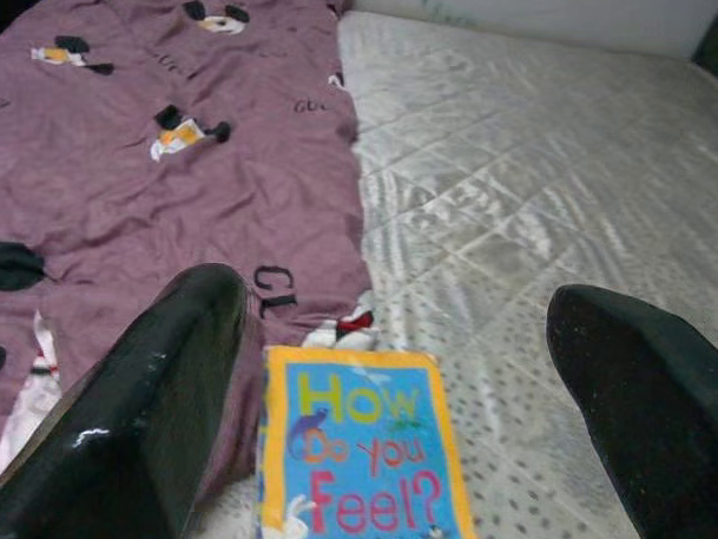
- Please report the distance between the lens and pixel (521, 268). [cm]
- Seen from the camera, pixel (521, 268) lies at a depth of 61.2 centimeters.
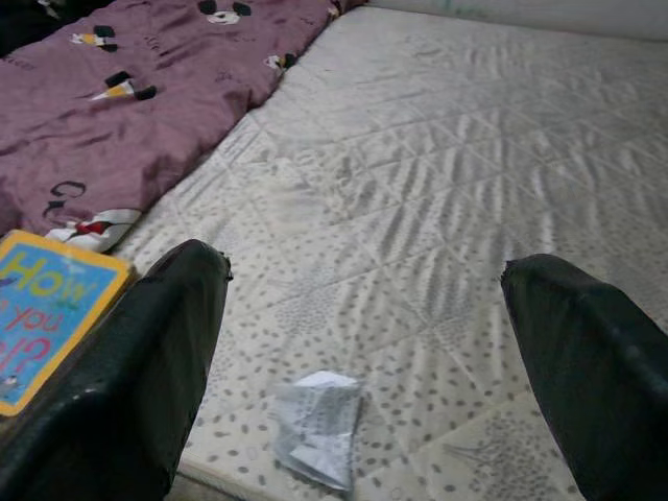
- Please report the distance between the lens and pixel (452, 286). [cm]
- Seen from the camera, pixel (452, 286) lies at a depth of 50.5 centimeters.
